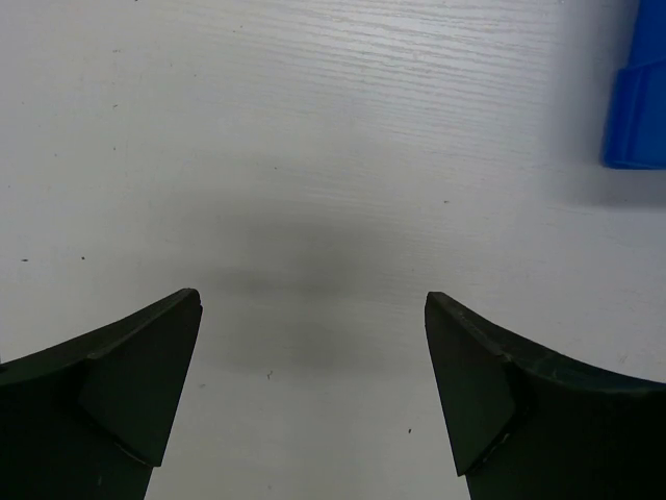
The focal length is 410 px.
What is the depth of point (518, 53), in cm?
23.2
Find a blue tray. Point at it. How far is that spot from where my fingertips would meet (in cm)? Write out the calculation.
Where the fingertips would meet: at (310, 300), depth: about 14.9 cm
Blue tray: at (635, 145), depth: about 22.6 cm
Forward = object depth - fingertip depth = 22.6 - 14.9 = 7.7 cm
Right of the fingertips: about 17.9 cm
Down from the fingertips: about -7.8 cm
Straight-line distance = sqrt(forward^2 + right^2 + down^2) = sqrt(7.7^2 + 17.9^2 + (-7.8)^2) = 21.0 cm
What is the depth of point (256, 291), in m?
0.28
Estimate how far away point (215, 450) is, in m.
0.32
